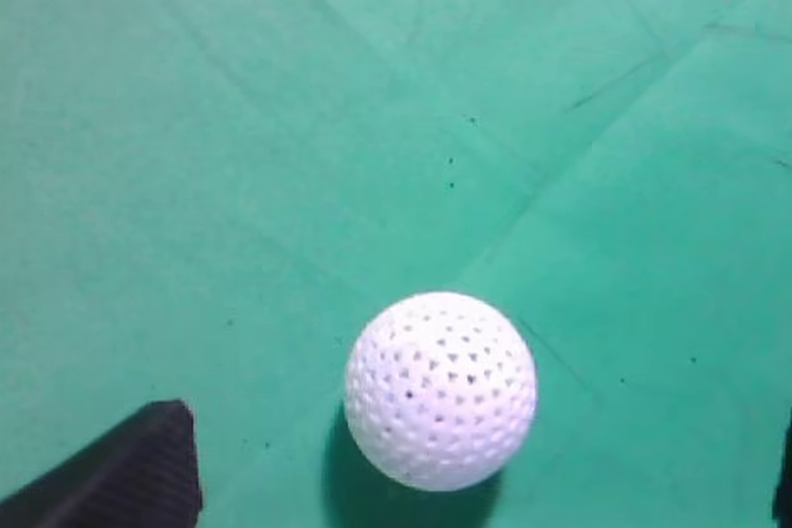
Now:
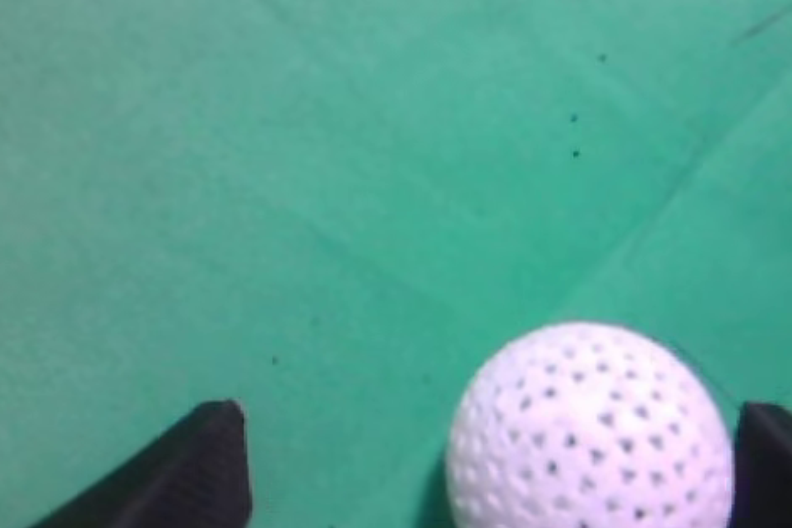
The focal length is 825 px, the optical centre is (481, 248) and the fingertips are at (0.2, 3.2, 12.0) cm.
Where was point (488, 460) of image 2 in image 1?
[366, 373]
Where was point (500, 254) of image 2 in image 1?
[395, 254]
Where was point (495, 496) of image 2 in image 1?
[369, 396]
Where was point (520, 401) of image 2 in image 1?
[389, 335]
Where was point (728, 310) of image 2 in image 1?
[562, 297]
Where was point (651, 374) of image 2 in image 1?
[477, 318]
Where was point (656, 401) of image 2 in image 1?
[477, 333]
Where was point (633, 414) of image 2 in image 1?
[460, 340]
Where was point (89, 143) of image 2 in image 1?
[104, 172]
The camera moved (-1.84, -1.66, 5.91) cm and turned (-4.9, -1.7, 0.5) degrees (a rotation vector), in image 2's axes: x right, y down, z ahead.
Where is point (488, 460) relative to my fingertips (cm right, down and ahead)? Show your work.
In image 1: (366, 373)
Lens distortion: small
Without the rotation = (366, 373) rotated by (4.9, 1.7, -0.5) degrees = (393, 302)
Shift in y = 302 - 460 = -158 px
Pixels from centre = 302 - 248 = 54 px
Depth = (focal length × move down - pixels from centre × move ahead) / shift = (825 × (-1.66) - 54 × 5.91) / (-158) = (-1369.5 - 319.14) / (-158) = -1688.64 / (-158) = 10.7 cm
Right of the camera = (x - centre x) × depth / focal length = (488 - 481) × 10.7 / 825 = 0.1 cm
Down from the camera = (y - centre y) × depth / focal length = (460 - 248) × 10.7 / 825 = 2.7 cm
Offset = (right, down, depth) - fingertips = (0.1, 2.7, 10.7) - (0.2, 3.2, 12.0) = (-0.1, -0.5, -1.3) cm
If I closed now, would that point be between the fingertips? yes
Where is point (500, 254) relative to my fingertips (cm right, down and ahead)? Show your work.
In image 1: (395, 254)
Lens distortion: small
Without the rotation = (395, 254) rotated by (4.9, 1.7, -0.5) degrees = (419, 184)
Shift in x = 419 - 500 = -81 px
Pixels from centre = 419 - 481 = -62 px
Depth = (focal length × move right - pixels from centre × move ahead) / shift = (825 × (-1.84) - (-62) × 5.91) / (-81) = (-1518 - (-366.42)) / (-81) = -1151.58 / (-81) = 14.2 cm
Right of the camera = (x - centre x) × depth / focal length = (500 - 481) × 14.2 / 825 = 0.3 cm
Down from the camera = (y - centre y) × depth / focal length = (254 - 248) × 14.2 / 825 = 0.1 cm
Offset = (right, down, depth) - fingertips = (0.3, 0.1, 14.2) - (0.2, 3.2, 12.0) = (0.1, -3.1, 2.2) cm
If I closed now, would that point be between the fingertips? no
